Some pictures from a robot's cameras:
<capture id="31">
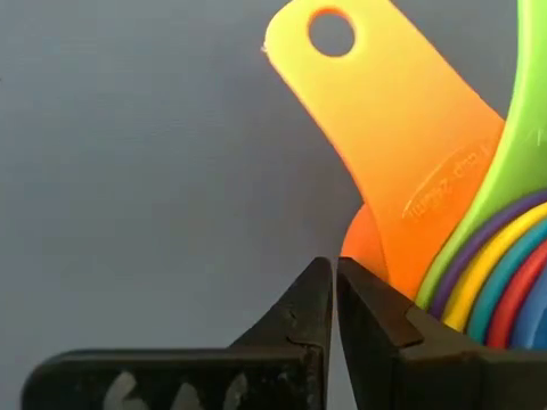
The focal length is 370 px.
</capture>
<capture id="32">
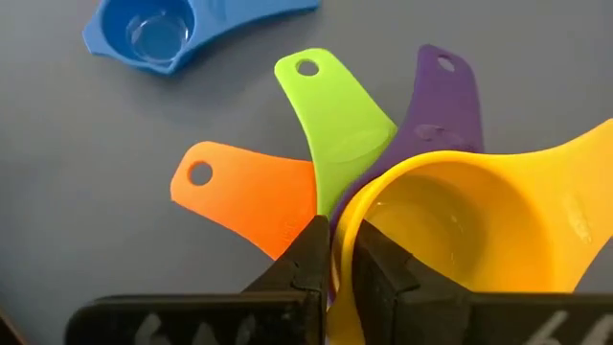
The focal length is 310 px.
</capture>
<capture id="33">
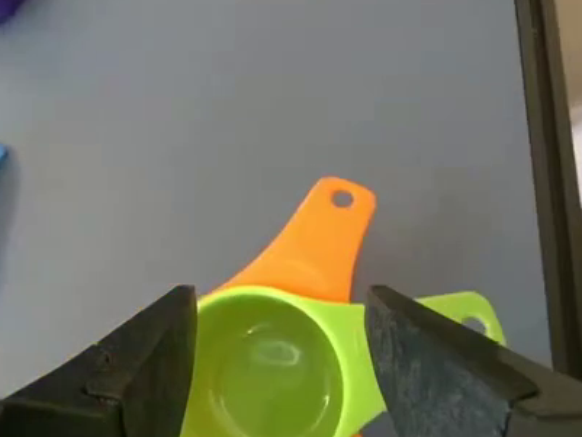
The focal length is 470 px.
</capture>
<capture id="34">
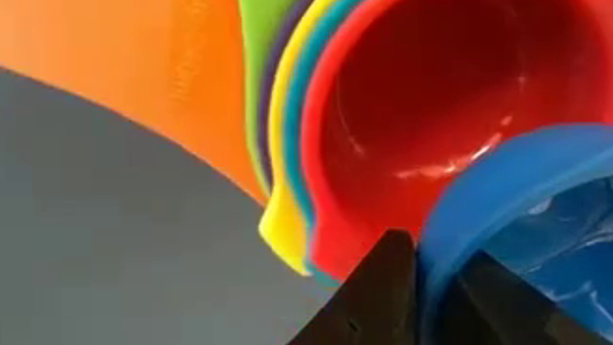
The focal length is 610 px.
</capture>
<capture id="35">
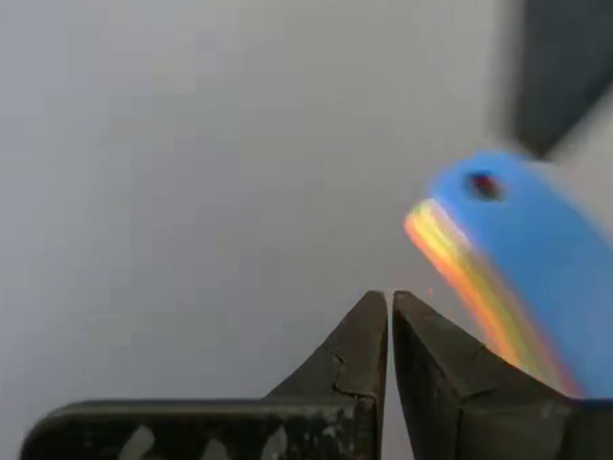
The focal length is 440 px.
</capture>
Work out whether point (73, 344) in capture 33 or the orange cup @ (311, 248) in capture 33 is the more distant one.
point (73, 344) in capture 33
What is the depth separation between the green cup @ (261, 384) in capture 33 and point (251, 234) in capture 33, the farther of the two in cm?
4.2cm
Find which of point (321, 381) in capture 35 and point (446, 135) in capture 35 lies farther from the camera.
point (446, 135) in capture 35
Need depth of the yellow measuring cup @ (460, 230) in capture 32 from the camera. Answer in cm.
12.3cm
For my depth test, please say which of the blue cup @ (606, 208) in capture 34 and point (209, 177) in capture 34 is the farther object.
point (209, 177) in capture 34
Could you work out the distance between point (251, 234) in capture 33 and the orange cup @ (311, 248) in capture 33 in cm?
6.6cm
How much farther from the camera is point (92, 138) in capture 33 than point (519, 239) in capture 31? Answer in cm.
21.3cm
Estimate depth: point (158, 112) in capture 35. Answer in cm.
17.0cm
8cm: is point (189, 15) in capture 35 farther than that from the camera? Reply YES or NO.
YES
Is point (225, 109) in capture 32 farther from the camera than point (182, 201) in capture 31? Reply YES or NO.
YES
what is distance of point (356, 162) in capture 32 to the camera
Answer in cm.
11.5cm
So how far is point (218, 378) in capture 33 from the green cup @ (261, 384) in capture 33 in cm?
2.0cm
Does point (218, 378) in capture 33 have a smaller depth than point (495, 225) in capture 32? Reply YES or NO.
NO
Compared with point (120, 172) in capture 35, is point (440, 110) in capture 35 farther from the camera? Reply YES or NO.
YES
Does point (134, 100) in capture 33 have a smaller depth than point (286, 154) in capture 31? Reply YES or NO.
NO
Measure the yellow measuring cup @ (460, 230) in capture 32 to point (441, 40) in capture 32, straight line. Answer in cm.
13.1cm
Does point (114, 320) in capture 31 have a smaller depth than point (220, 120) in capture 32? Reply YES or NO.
YES
